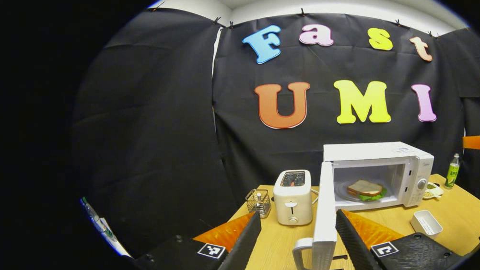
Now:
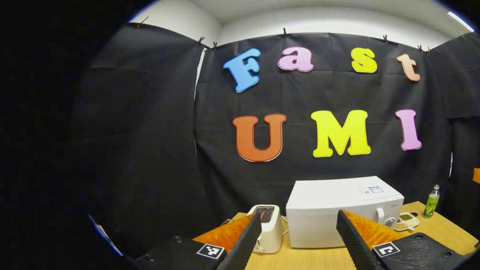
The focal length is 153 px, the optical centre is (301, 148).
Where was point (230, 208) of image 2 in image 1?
[251, 179]
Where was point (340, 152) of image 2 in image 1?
[362, 119]
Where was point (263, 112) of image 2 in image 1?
[286, 81]
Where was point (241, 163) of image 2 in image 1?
[264, 131]
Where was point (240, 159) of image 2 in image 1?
[263, 126]
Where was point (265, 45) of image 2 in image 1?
[284, 23]
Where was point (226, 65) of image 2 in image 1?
[245, 40]
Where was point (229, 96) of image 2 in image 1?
[250, 67]
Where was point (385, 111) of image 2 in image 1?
[402, 84]
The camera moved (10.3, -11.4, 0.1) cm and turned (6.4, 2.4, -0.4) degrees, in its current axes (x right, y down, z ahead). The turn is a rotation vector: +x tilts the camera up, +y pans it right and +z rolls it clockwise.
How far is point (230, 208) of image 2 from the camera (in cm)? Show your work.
Match in image 1: (251, 179)
Lens distortion: too large to triangulate
Depth by eye ≈ 84.2 cm
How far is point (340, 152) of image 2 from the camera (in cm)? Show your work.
Match in image 1: (362, 119)
Lens distortion: too large to triangulate
Depth by eye ≈ 87.2 cm
